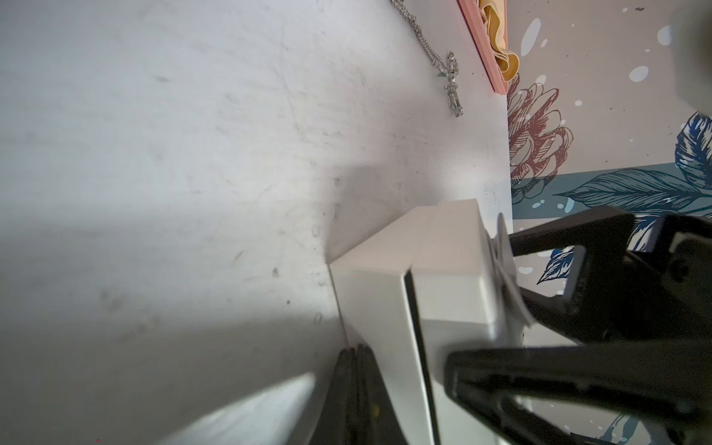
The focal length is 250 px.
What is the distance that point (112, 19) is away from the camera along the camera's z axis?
0.048 m

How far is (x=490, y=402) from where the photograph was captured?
0.071 meters

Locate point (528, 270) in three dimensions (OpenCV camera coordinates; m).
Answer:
(0.404, 0.114, 0.580)

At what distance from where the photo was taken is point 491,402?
0.233ft

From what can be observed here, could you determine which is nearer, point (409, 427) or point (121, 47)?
point (121, 47)

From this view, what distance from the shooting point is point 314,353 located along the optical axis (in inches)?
3.45

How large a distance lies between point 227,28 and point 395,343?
0.329 ft

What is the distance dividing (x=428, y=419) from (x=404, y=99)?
0.472ft

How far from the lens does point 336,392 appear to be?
71 millimetres

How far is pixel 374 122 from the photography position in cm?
12.1

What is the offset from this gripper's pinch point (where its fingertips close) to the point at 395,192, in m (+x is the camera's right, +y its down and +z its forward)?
(0.022, -0.063, 0.040)

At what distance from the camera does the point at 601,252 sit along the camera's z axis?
11.6 centimetres

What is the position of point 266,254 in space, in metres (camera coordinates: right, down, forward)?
(-0.026, 0.010, 0.073)

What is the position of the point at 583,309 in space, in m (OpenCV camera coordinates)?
(0.114, 0.043, 0.125)

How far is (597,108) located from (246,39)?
0.659 metres

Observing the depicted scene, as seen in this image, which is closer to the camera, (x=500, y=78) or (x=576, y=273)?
(x=576, y=273)

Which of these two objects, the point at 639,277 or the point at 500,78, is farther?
the point at 500,78

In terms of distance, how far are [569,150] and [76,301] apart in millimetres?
690

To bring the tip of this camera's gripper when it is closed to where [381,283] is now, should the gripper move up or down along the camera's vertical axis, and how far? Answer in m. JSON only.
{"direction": "up", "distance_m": 0.031}

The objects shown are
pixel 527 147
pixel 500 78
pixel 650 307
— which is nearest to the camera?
pixel 650 307

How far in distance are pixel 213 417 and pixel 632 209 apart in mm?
686

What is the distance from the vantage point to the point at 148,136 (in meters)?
0.052

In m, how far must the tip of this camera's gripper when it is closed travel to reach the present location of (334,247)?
0.041

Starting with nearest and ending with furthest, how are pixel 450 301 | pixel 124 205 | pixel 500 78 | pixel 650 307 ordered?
1. pixel 124 205
2. pixel 450 301
3. pixel 650 307
4. pixel 500 78

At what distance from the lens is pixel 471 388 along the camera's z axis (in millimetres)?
73

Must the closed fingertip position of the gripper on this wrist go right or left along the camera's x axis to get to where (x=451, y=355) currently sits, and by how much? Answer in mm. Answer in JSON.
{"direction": "right", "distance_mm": 29}
